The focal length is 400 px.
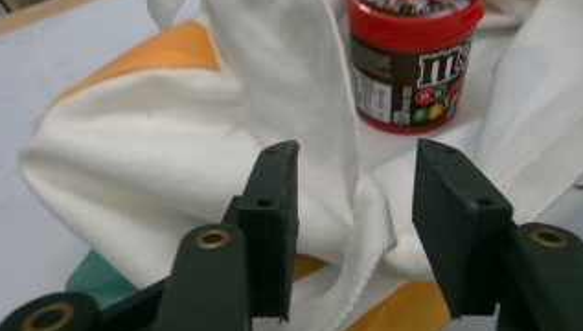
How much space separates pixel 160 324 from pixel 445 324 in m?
0.136

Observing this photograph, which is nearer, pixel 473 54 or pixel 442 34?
pixel 442 34

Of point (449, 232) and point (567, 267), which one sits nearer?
point (567, 267)

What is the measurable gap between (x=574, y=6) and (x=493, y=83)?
0.075m

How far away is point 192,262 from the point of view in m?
0.065

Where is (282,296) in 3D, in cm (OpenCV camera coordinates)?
(-0.2, 2.6, 7.9)

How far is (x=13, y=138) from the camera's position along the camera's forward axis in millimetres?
270

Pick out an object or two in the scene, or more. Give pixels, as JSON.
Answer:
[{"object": "strap", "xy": [359, 234]}]

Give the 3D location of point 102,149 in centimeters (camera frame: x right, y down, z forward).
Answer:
(-6.7, -0.6, 14.6)

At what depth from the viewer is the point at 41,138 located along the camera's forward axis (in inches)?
5.76

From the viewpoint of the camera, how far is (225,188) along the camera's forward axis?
0.135 meters

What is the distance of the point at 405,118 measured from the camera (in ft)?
0.694

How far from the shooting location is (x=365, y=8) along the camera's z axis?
18.0 centimetres

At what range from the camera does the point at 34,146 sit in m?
0.147

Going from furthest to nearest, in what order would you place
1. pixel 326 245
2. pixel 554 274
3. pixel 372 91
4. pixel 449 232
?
pixel 372 91 → pixel 326 245 → pixel 449 232 → pixel 554 274

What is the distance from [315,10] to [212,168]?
62 mm

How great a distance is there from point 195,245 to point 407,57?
0.148m

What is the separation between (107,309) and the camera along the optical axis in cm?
6.6
